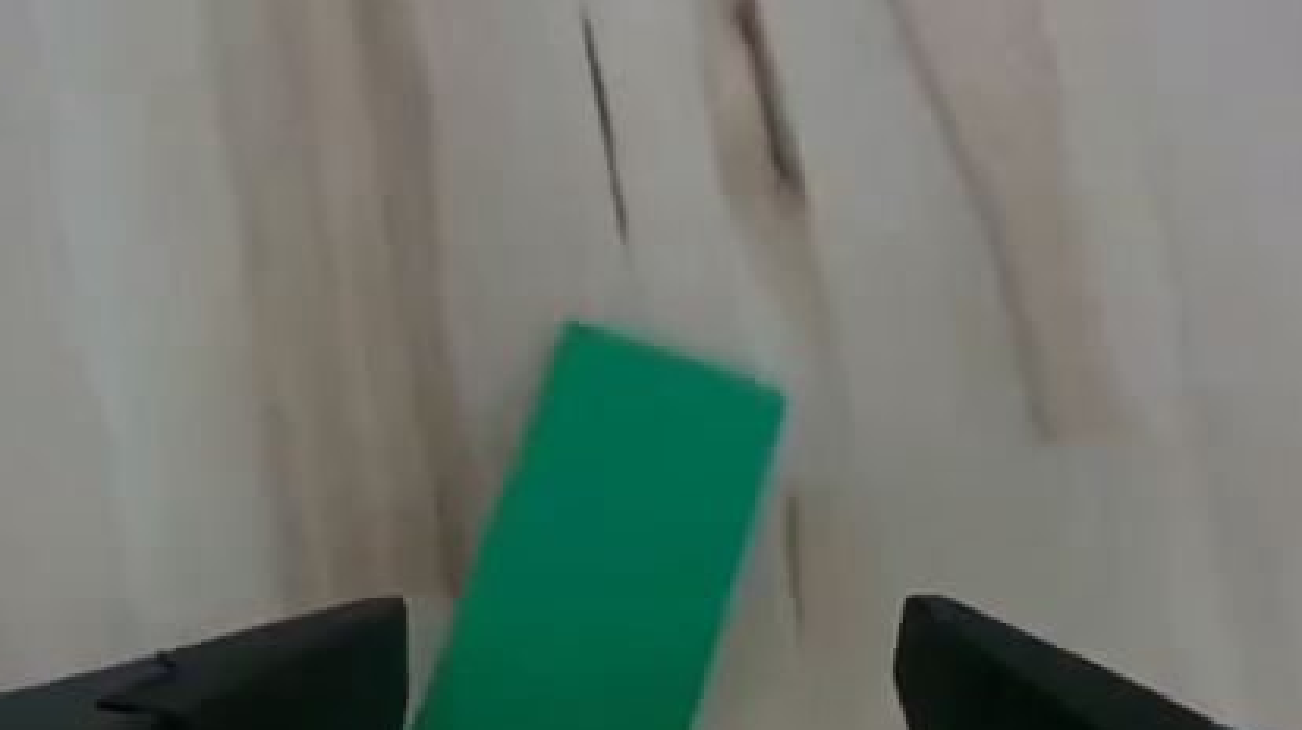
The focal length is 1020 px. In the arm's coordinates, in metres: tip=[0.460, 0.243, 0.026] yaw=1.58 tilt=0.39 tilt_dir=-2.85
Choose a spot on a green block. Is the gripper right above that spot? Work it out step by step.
Green block: pixel (602, 615)
Where the gripper would land: (659, 641)
Error right in the picture ≈ -0.007 m
Error up in the picture ≈ 0.003 m
Picture right, in the arm's axes = (cos(yaw), sin(yaw)) = (cos(1.58), sin(1.58)) = (-0.009, 1.000)
Picture up, in the arm's axes = (-sin(yaw), cos(yaw)) = (-1.000, -0.009)
Move = error right × picture right + error up × picture up = -0.007 × (-0.009, 1.000) + 0.003 × (-1.000, -0.009) = (-0.003, -0.007) m
Goal = tip + move = (0.460, 0.243) + (-0.003, -0.007) = (0.457, 0.236) m
Distance to move = √((-0.003)² + (-0.007)²) = 0.008 m
Lined up (within 0.02 m)? 0.008 < 0.02, so yes
